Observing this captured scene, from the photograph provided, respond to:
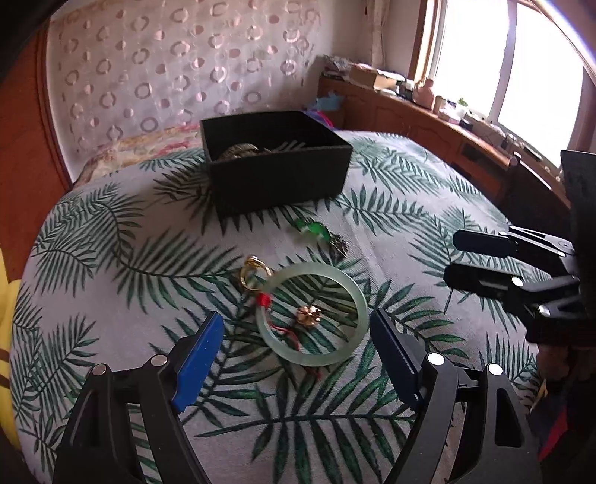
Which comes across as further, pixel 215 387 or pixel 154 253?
pixel 154 253

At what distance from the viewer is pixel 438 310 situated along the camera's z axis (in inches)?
5.93

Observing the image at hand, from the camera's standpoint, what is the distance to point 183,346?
0.259 feet

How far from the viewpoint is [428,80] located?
105.7 centimetres

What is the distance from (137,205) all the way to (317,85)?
2.273 metres

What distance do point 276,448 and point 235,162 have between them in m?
0.187

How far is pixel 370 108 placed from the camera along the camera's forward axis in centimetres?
141.3

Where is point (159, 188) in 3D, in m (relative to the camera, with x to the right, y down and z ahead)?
(-0.157, -0.074, 0.219)

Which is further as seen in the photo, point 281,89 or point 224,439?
point 281,89

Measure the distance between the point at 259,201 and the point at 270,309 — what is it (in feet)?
0.320

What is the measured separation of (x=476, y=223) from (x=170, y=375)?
1.133ft

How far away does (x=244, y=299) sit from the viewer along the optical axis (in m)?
0.146

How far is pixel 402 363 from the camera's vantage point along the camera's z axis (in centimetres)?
7.4

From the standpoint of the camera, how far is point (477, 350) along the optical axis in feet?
0.417

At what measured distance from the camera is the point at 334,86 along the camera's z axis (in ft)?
5.355

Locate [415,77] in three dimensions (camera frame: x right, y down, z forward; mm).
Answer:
(972, -1449, 1281)
